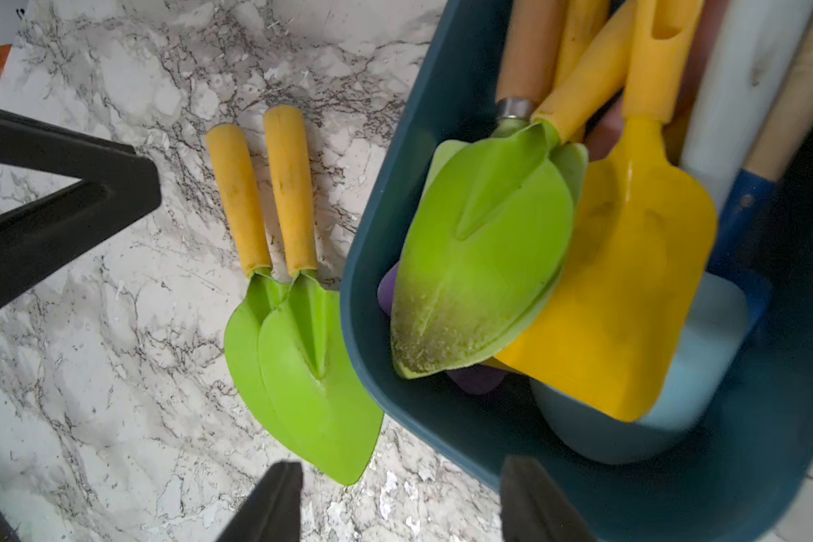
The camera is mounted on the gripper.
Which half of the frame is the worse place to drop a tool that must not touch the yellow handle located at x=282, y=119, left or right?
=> left
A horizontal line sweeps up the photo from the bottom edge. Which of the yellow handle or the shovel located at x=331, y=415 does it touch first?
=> the shovel
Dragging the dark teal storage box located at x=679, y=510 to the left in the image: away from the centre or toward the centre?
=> toward the centre
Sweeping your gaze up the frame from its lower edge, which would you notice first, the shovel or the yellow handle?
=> the shovel
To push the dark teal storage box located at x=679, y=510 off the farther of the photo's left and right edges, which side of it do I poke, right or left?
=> right
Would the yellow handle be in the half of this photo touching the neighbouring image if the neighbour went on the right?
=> no
